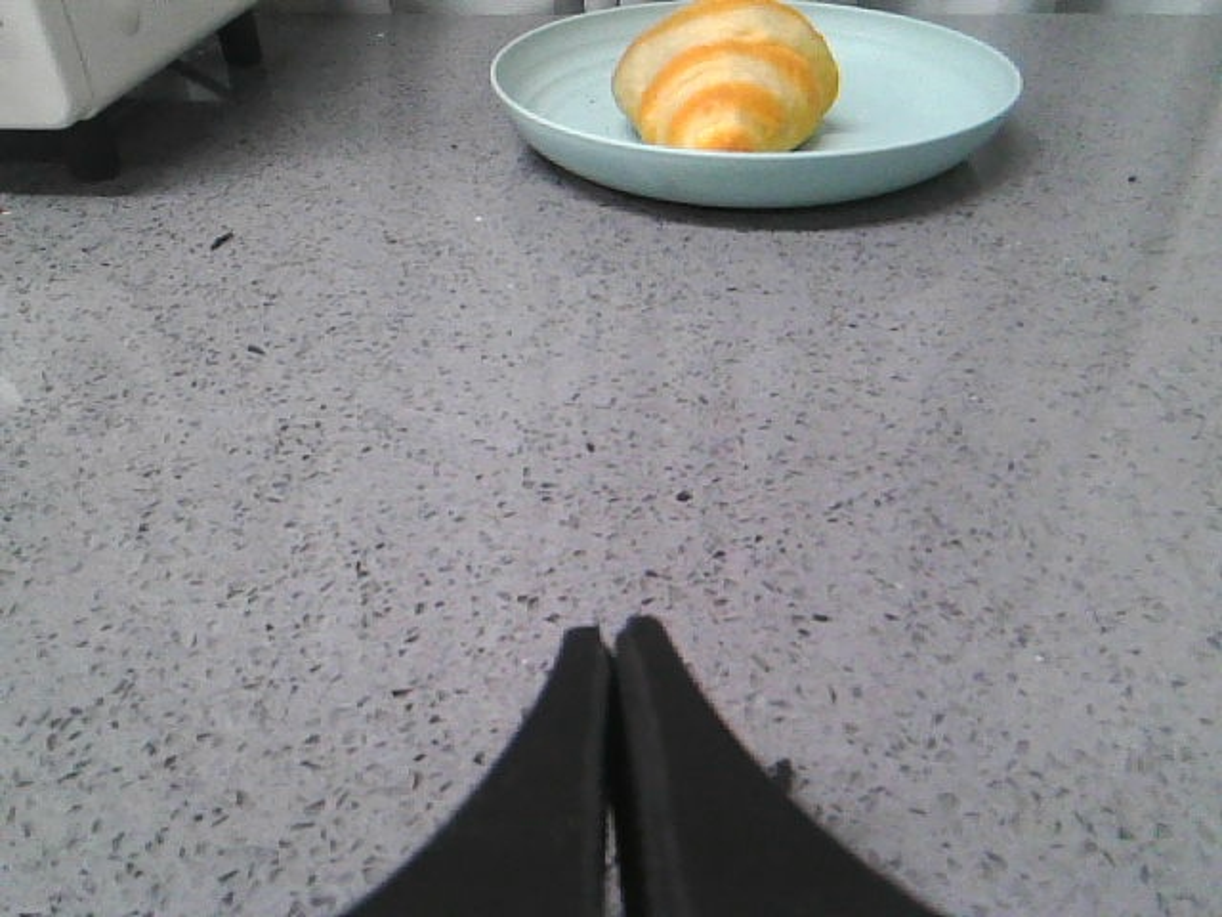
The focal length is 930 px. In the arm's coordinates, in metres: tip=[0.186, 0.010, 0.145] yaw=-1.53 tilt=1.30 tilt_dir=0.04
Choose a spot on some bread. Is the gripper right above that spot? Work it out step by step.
Bread: at (726, 73)
Where the gripper would land: (632, 870)
Error right in the image ≈ 0.044 m
Error up in the image ≈ 0.258 m
Image right, in the arm's axes = (cos(yaw), sin(yaw)) = (cos(-1.53), sin(-1.53)) = (0.041, -0.999)
Image up, in the arm's axes = (-sin(yaw), cos(yaw)) = (0.999, 0.041)
Move = error right × image right + error up × image up = 0.044 × (0.041, -0.999) + 0.258 × (0.999, 0.041) = (0.260, -0.033) m
Target = tip + move = (0.186, 0.010) + (0.260, -0.033) = (0.446, -0.023) m
Length of the move = √(0.260² + (-0.033)²) = 0.262 m
Lined up (within 0.02 m)? 0.262 ≥ 0.02, so no
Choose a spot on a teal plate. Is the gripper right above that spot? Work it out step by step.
Teal plate: at (915, 106)
Where the gripper would land: (632, 870)
Error right in the image ≈ 0.129 m
Error up in the image ≈ 0.314 m
Image right, in the arm's axes = (cos(yaw), sin(yaw)) = (cos(-1.53), sin(-1.53)) = (0.041, -0.999)
Image up, in the arm's axes = (-sin(yaw), cos(yaw)) = (0.999, 0.041)
Move = error right × image right + error up × image up = 0.129 × (0.041, -0.999) + 0.314 × (0.999, 0.041) = (0.319, -0.116) m
Target = tip + move = (0.186, 0.010) + (0.319, -0.116) = (0.505, -0.106) m
Length of the move = √(0.319² + (-0.116)²) = 0.339 m
Lined up (within 0.02 m)? 0.339 ≥ 0.02, so no
